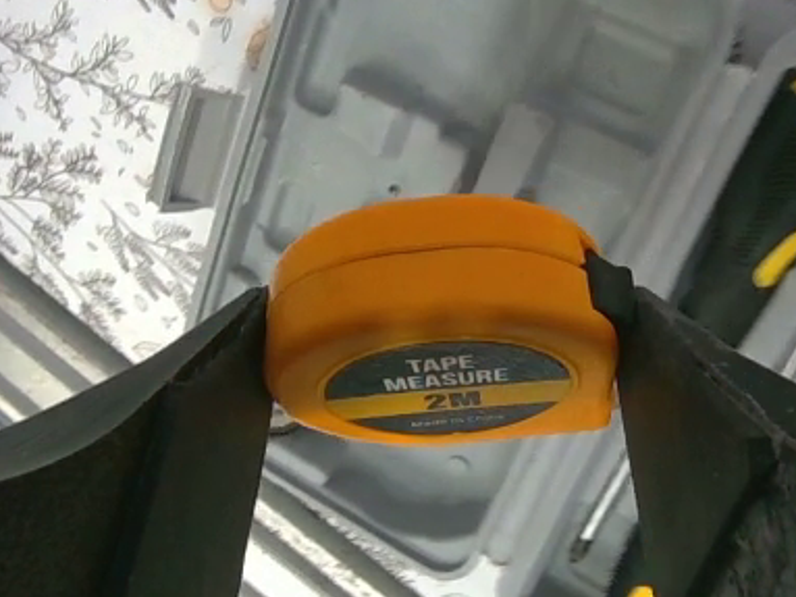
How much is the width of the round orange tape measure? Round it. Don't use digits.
two inches
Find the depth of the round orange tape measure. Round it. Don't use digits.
four inches
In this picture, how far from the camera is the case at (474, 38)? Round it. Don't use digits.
nine inches
